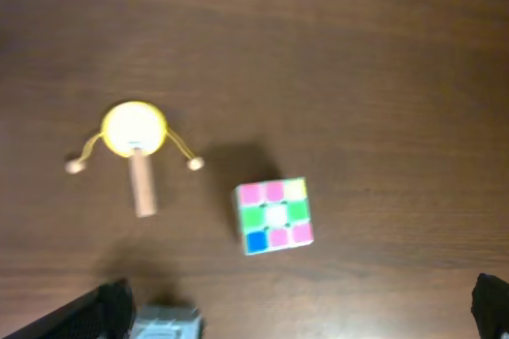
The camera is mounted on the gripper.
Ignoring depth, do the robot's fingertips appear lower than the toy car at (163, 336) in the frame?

No.

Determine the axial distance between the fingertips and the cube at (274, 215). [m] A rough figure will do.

Roughly 0.17 metres ahead of the tips.

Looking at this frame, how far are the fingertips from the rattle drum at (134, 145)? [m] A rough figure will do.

Estimated at 0.25 metres.

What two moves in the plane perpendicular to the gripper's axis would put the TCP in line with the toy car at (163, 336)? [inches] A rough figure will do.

The sideways and vertical offset from the gripper's axis to the toy car at (163, 336) is 4 inches to the left and 5 inches down.

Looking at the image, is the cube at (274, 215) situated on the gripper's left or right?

Should be left.

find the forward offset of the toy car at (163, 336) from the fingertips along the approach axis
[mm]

94 millimetres along the approach axis.

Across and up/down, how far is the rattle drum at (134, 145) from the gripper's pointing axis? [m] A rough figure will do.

It's 0.14 metres to the left and 0.03 metres down in the gripper's frame.

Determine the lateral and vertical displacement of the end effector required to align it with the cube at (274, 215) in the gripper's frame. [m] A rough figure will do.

The alignment correction needed for the cube at (274, 215) in gripper coordinates is 0.02 metres to the left and 0.08 metres down.

